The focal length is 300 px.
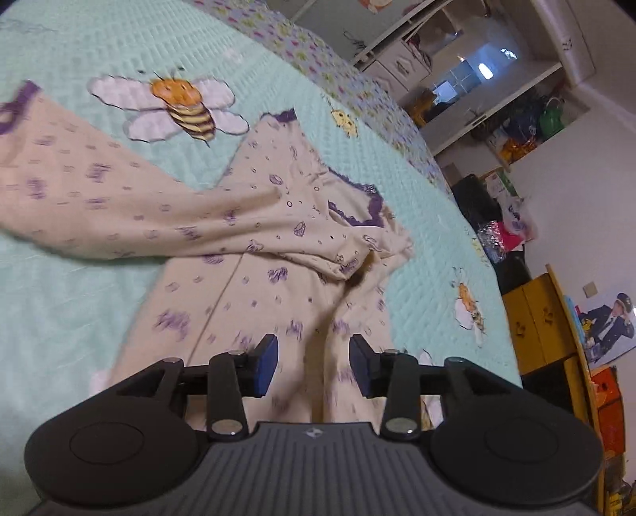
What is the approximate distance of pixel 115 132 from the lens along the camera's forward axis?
0.562ft

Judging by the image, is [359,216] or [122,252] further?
[359,216]

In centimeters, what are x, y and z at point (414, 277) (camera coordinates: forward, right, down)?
(38.7, 13.9, 1.1)

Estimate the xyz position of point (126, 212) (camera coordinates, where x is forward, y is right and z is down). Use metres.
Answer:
(0.139, -0.104, -0.031)

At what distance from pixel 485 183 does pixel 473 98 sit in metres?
0.997

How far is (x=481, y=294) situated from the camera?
0.593m

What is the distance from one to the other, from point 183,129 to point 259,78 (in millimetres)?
239

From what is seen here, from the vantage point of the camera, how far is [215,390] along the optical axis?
79 millimetres

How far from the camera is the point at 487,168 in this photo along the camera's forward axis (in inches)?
82.43

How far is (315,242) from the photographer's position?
0.236 metres

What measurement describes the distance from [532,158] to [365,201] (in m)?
2.328

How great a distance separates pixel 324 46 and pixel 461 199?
113.1cm

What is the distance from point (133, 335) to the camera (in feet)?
0.406

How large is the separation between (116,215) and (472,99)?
2.963m

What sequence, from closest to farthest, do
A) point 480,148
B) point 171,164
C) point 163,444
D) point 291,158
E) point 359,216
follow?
point 163,444
point 171,164
point 291,158
point 359,216
point 480,148

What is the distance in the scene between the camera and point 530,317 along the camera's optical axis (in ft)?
3.445

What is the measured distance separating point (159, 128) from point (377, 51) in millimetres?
2122

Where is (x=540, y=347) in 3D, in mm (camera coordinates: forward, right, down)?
(958, 982, 338)

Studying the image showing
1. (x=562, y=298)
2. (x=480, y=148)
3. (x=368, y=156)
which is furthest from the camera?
(x=480, y=148)

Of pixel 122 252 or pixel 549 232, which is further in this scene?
pixel 549 232

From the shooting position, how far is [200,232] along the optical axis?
0.167 metres

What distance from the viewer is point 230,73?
33.5 centimetres
